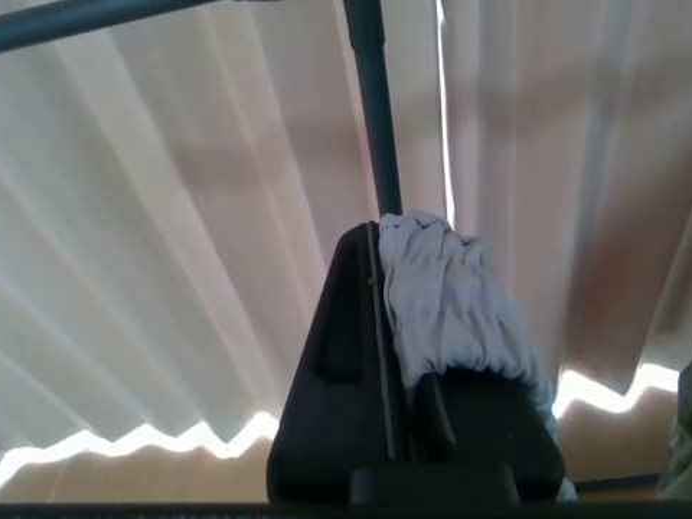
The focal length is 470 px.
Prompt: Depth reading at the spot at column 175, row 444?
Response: 50.7 inches

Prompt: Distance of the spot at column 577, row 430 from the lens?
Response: 43.8 inches

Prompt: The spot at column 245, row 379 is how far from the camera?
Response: 44.8 inches

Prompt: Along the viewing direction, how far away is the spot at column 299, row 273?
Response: 34.2 inches

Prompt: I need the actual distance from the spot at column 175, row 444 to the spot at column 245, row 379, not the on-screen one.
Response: 13.6 inches

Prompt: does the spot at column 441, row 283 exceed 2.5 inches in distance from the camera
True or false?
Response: true

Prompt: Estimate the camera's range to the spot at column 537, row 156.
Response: 27.4 inches

